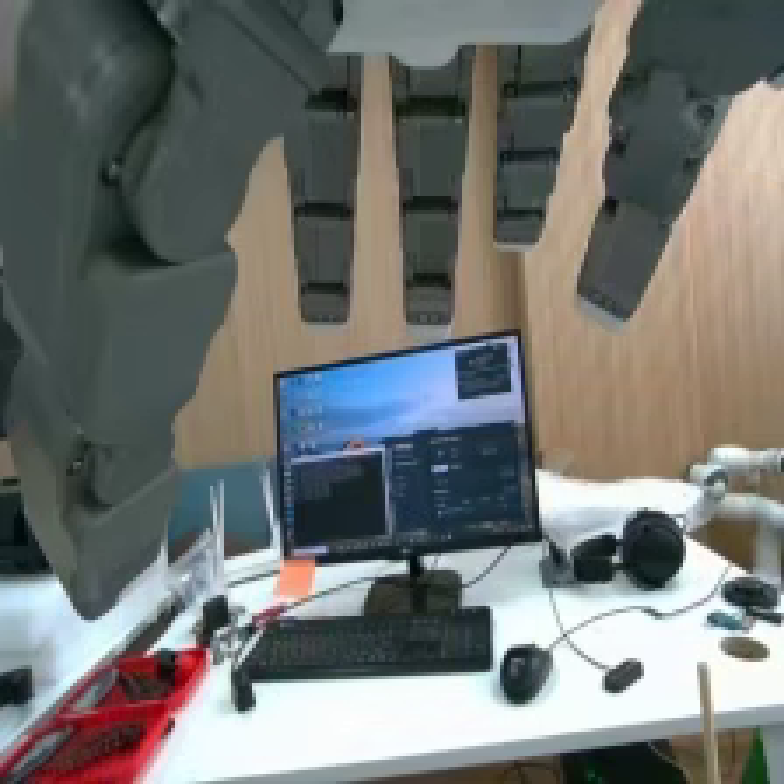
### If you ran a tape measure from the lens to each object, which of the monitor or the mouse would give the larger reading?
The monitor

### If you convert top-origin pixel y to y-up coordinates using y' = height - y, which has the smaller y', the monitor or the mouse?
The mouse

### Would an on-camera flash light the mouse less strongly than the monitor?
No

### With y growing downward, would a filter keeping objects whose y is greater than the y of the mouse keep the monitor?
No

